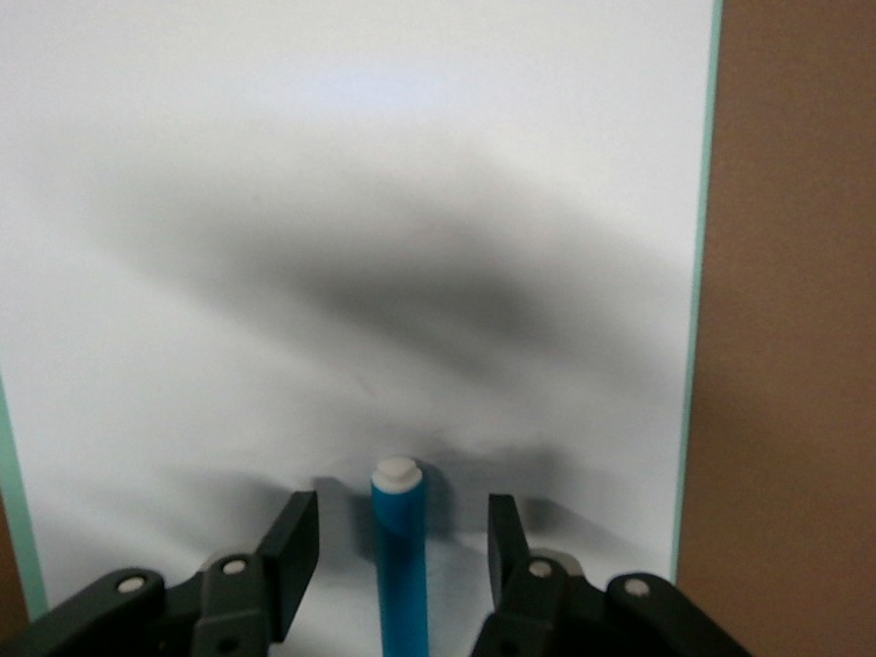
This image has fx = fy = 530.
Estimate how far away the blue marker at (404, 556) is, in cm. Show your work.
True size ~ 1.5 cm
Opposite edges: (375, 557), (424, 556)
Size in pixels = sqrt((424 - 375)**2 + (557 - 556)**2) = 49 px
Distance from the camera = focal length * true size / size in pixels = 530 * 1.5 / 49 = 16.2 cm
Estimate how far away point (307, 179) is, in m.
0.149
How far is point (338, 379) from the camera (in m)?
0.161
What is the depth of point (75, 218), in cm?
15.3
